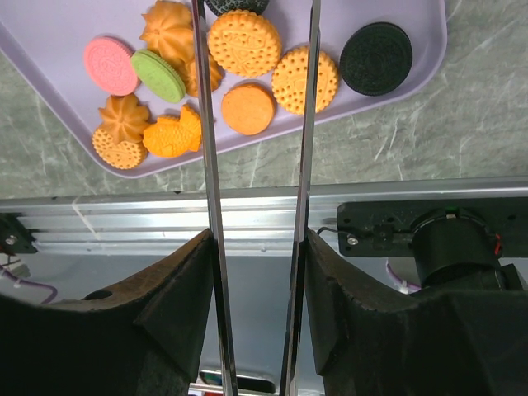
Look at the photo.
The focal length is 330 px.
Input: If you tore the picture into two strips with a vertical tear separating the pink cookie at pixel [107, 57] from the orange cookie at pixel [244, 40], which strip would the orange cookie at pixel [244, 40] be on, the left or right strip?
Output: Right.
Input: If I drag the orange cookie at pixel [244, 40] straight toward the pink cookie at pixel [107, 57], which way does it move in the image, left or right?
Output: Left.
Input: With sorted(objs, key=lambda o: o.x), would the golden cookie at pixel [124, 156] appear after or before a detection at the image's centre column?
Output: Before.
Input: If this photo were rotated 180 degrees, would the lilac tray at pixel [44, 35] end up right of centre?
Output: Yes.
